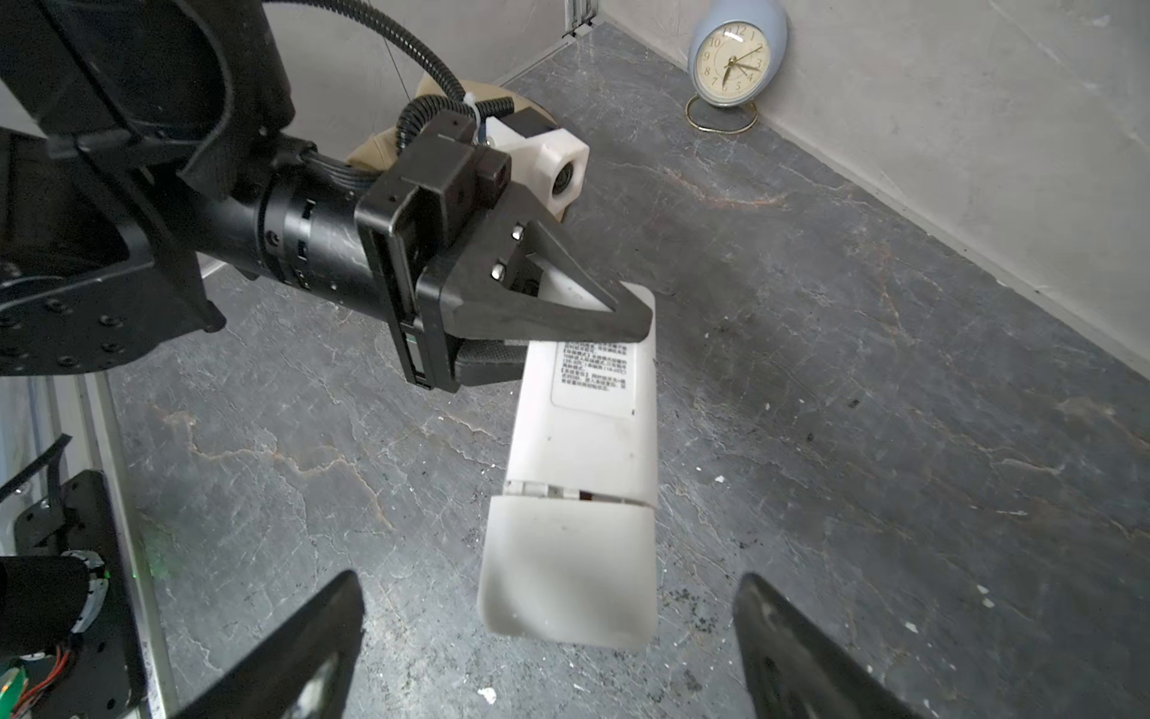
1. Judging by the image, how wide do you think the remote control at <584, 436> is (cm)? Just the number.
5.2
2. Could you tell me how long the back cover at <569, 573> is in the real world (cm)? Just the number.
5.2
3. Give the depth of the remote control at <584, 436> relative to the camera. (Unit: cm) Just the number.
14.1
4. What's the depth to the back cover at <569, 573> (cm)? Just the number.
11.9
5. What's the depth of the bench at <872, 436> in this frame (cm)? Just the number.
30.8
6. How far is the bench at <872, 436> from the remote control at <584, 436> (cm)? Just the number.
28.9
